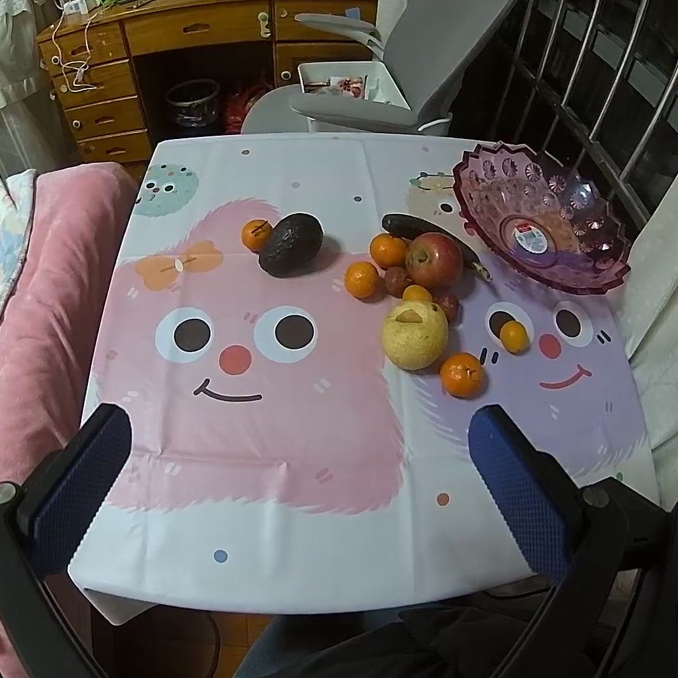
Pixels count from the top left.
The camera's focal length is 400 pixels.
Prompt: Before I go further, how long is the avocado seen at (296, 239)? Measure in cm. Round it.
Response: Roughly 8 cm

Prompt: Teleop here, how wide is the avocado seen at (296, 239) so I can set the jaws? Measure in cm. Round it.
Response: Roughly 6 cm

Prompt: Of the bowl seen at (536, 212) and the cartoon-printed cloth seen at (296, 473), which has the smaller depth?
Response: The cartoon-printed cloth

